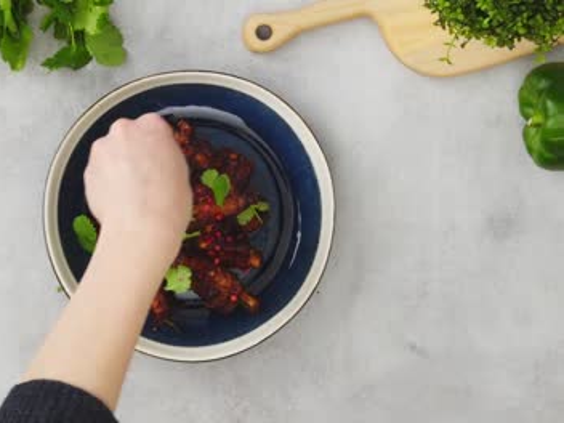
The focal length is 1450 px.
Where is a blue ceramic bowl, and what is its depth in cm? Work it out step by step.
Pixel: (273, 178)
Endpoints: (109, 95), (308, 297)
Size in the image = √((308 − 109)² + (297 − 95)²) = 284 px
Real size ≈ 24.3 cm
Depth = focal length × real size ÷ size in the image = 1450 × 24.3 ÷ 284 = 124.1 cm
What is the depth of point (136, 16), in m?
1.283
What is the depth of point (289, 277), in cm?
125.5
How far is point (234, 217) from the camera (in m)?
1.241
